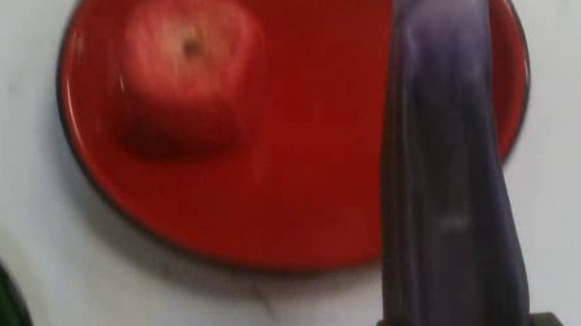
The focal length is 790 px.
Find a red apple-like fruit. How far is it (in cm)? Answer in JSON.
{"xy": [191, 49], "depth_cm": 38.9}
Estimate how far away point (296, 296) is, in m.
0.400
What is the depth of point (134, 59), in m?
0.385
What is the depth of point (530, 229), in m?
0.420
